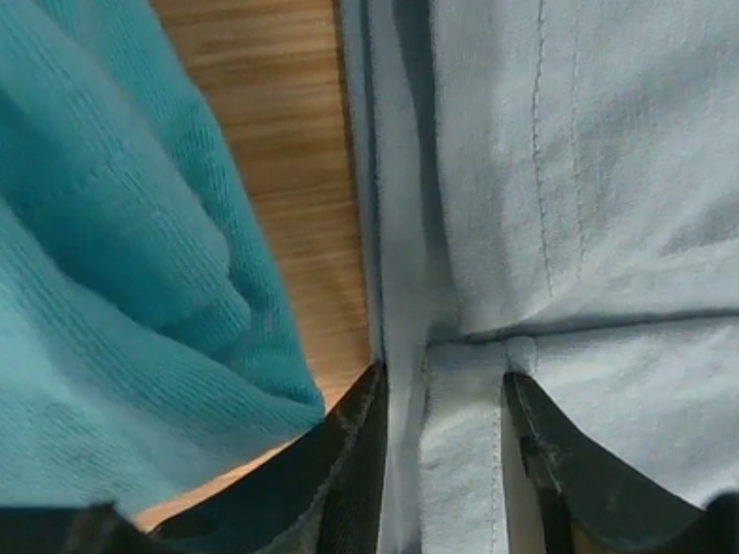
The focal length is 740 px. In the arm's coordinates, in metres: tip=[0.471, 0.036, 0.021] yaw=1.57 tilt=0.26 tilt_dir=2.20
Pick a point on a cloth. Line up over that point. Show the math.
Cloth: pixel (78, 328)
Spot straight below the gripper: (448, 376)
Gap right in the picture ≈ -0.045 m
Gap up in the picture ≈ 0.062 m
Picture right, in the arm's axes = (cos(yaw), sin(yaw)) = (cos(1.57), sin(1.57)) = (0.001, 1.000)
Picture up, in the arm's axes = (-sin(yaw), cos(yaw)) = (-1.000, 0.001)
Move = gap right · picture right + gap up · picture up = -0.045 · (0.001, 1.000) + 0.062 · (-1.000, 0.001) = (-0.062, -0.045) m
Goal = tip + move = (0.471, 0.036) + (-0.062, -0.045) = (0.409, -0.009) m
Distance to move = √((-0.062)² + (-0.045)²) = 0.077 m
Lined up already (within 0.02 m)? 0.077 ≥ 0.02, so no
